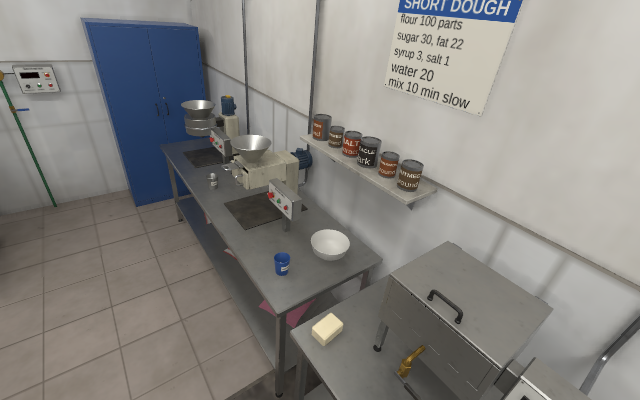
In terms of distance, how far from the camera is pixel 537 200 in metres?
1.063

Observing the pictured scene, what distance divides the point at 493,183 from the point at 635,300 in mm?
523

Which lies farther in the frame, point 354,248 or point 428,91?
point 354,248

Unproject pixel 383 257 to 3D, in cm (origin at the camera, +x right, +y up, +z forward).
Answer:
(36.8, -33.3, 177.9)

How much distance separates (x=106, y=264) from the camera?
2685 mm

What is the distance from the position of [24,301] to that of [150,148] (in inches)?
65.05

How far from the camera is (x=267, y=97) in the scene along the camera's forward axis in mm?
2401

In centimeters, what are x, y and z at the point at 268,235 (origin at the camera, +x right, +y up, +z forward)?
(-31.3, -21.6, 186.4)

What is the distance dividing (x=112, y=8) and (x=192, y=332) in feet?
9.897

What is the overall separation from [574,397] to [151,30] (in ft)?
11.681

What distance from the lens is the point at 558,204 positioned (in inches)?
39.98

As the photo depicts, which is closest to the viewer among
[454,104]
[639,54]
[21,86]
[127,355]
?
[639,54]

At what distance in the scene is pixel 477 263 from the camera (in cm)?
115.1

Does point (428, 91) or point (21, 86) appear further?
point (21, 86)

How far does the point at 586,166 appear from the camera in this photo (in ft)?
3.055

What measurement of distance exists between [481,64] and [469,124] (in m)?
0.212

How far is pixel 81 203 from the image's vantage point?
3402 mm

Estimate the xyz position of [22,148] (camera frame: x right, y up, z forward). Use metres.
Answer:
(-2.877, 0.498, 2.969)

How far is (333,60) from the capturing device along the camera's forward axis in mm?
1705

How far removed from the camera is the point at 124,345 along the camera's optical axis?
2.089m

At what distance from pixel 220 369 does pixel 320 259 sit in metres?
1.052

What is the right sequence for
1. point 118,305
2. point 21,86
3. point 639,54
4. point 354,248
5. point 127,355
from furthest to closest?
point 21,86, point 118,305, point 127,355, point 354,248, point 639,54

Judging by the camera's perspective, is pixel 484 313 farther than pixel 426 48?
No
